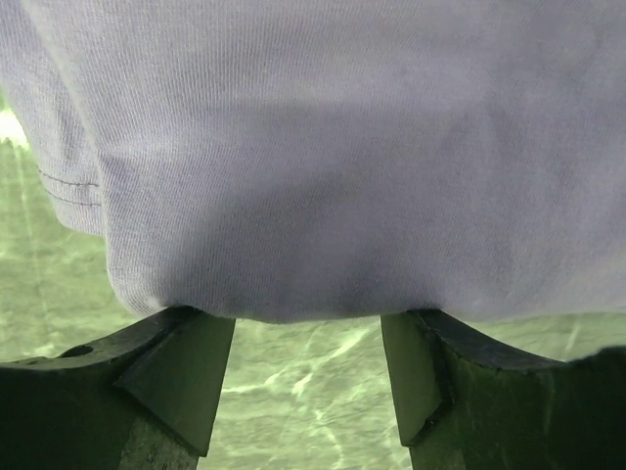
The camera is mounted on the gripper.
Distance from camera to the surface at (142, 39): does it exceed 20 centimeters? Return a boolean. false
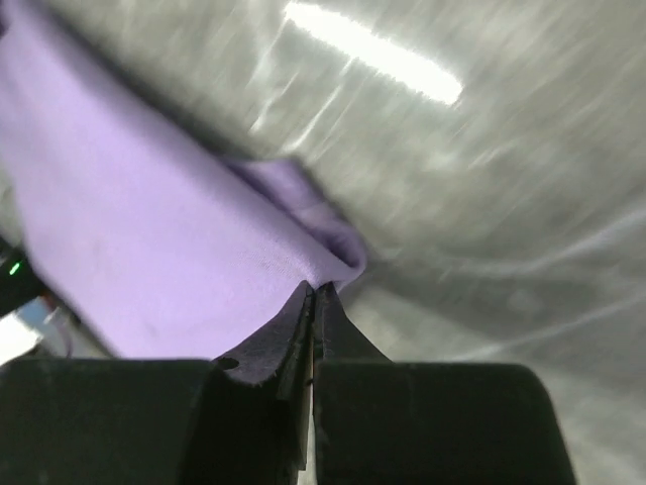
Distance from camera to the surface at (609, 202): does it exceed 6.4 centimeters? Return a boolean. true
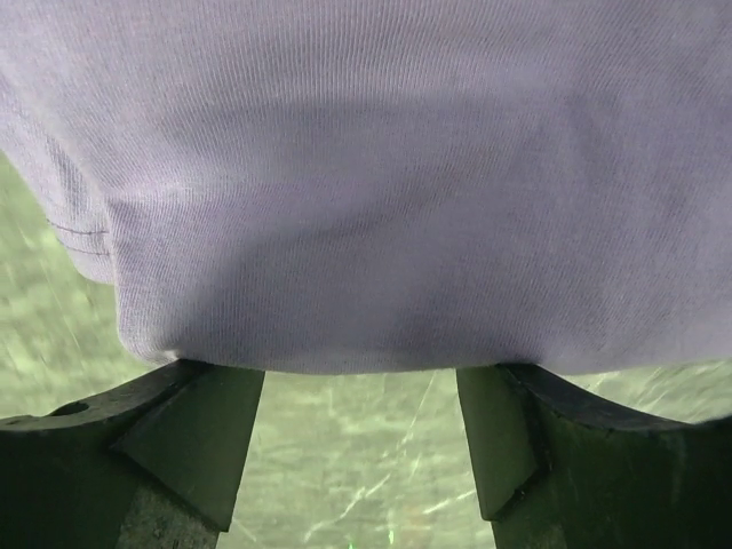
Distance from camera to the surface at (134, 496): does it exceed 14 centimeters? Return a boolean. false
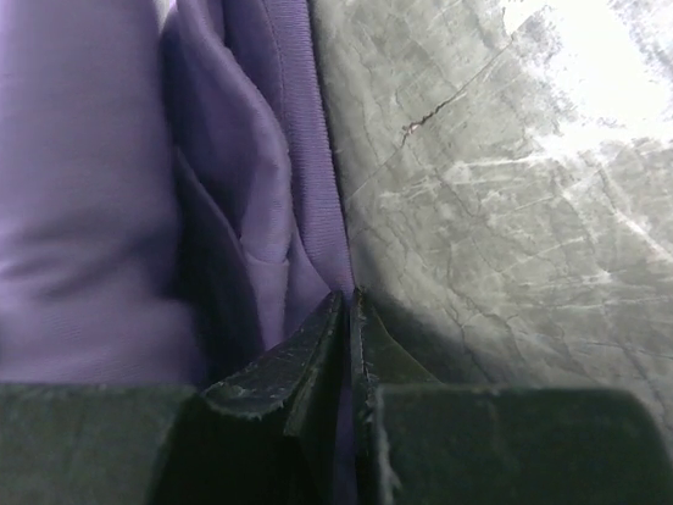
Distance from camera to the surface at (51, 161): does it exceed 30 centimeters? Return a boolean. false
